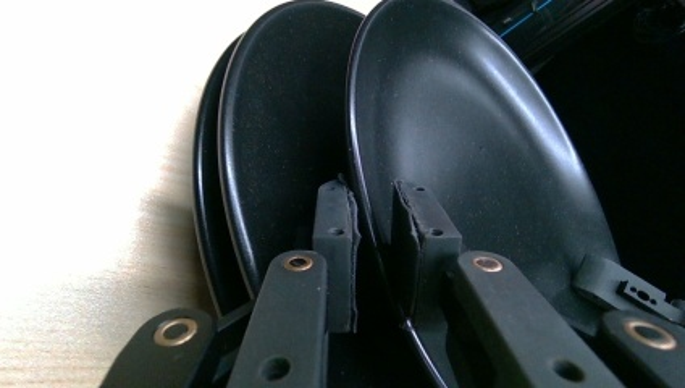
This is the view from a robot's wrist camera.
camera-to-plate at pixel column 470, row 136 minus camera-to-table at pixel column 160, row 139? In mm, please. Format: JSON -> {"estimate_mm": 81}
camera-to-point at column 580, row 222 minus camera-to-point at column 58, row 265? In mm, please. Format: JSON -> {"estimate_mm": 134}
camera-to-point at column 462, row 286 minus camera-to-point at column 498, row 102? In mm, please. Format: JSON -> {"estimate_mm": -152}
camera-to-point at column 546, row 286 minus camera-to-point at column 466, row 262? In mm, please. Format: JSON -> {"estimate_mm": 120}
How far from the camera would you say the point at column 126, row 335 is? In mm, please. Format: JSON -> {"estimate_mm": 88}
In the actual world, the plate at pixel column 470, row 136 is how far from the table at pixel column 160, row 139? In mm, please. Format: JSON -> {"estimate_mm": 157}
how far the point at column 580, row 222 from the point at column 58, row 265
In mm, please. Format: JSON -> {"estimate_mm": 257}
